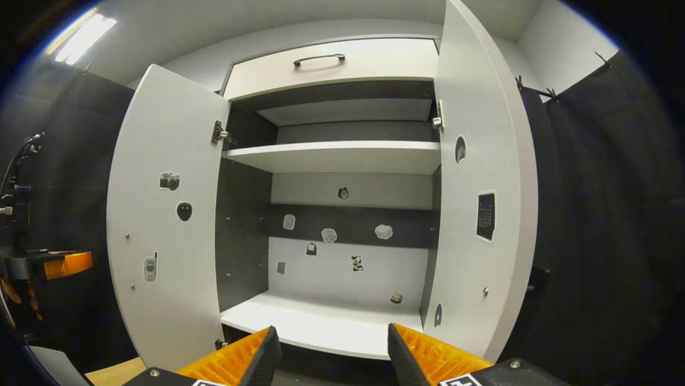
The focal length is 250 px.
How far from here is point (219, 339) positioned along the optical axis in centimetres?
40.0

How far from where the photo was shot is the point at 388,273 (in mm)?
520

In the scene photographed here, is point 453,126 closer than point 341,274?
Yes

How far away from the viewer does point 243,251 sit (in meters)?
0.518

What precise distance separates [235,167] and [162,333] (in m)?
0.428

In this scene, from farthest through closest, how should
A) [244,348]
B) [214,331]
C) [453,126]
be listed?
[214,331] > [453,126] > [244,348]

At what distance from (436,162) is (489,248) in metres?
0.298

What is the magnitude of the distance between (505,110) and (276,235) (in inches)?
23.12

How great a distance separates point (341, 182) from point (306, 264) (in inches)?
9.72

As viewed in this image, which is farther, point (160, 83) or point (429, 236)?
point (429, 236)

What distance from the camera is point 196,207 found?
0.394 meters

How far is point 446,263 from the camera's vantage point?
0.283 m

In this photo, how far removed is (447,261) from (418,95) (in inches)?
13.61

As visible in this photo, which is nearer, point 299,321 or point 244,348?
point 244,348

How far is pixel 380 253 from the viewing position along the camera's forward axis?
0.530 meters

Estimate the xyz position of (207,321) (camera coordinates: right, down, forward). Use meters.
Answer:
(-0.286, 0.300, 0.380)

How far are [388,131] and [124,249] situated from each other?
610 mm

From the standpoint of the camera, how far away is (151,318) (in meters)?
0.264

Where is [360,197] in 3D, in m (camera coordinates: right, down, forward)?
(0.042, 0.012, 0.556)

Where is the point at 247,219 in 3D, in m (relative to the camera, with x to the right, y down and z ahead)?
(-0.225, 0.068, 0.537)

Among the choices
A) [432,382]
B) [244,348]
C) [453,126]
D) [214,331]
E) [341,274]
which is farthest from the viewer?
[341,274]

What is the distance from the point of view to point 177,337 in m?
0.303

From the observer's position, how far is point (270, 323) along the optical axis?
0.408m
